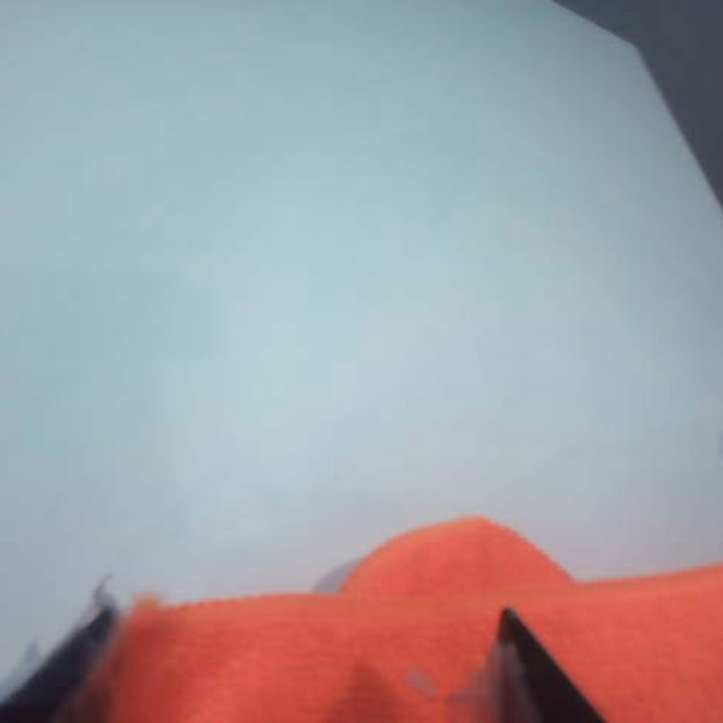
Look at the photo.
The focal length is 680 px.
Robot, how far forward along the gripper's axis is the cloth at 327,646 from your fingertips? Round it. 0.03 meters
